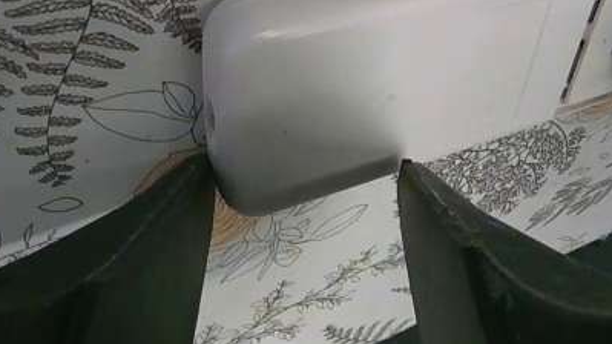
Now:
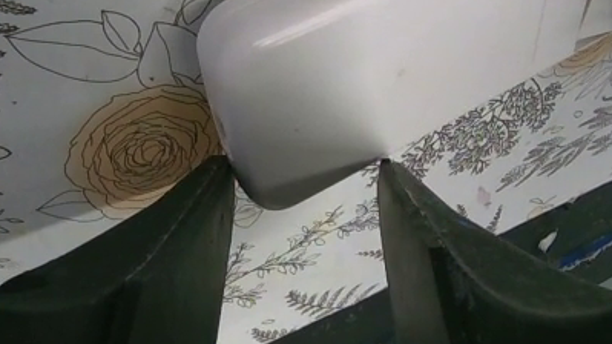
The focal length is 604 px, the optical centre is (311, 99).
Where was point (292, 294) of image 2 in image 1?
[329, 327]
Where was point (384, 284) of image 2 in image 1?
[416, 318]
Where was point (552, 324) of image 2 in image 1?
on the gripper
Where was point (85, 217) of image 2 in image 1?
hidden
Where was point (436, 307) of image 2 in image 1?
on the gripper
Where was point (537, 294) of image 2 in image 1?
on the gripper
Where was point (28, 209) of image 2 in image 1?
hidden
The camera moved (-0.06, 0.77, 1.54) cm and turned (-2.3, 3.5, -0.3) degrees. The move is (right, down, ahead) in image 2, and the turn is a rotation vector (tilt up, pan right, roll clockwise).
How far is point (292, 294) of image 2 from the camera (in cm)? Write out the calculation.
Same point in image 1: (329, 327)
Lens distortion: small
Corrected for the turn = (329, 327) rotated by (2.3, -3.5, 0.3) degrees = (291, 300)
Parallax in y = 300 - 294 = 6 px, too small to triangulate
Depth by eye ≈ 21.2 cm
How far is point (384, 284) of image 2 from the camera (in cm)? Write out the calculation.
Same point in image 1: (416, 318)
Lens distortion: small
Corrected for the turn = (416, 318) rotated by (2.3, -3.5, 0.3) degrees = (376, 290)
Parallax in x = 376 - 384 = -8 px, too small to triangulate
Depth by eye ≈ 24.1 cm
